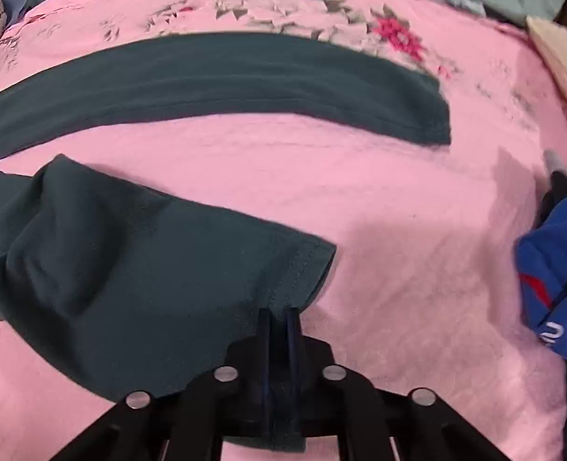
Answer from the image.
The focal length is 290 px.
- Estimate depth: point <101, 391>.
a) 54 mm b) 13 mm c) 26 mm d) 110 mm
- d
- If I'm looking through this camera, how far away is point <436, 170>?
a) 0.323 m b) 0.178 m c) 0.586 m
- b
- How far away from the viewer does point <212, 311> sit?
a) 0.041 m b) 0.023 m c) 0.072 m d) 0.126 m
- d
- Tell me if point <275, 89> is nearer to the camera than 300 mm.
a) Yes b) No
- a
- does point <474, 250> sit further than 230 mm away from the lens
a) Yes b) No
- b
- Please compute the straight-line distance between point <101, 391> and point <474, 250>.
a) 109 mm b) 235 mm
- b
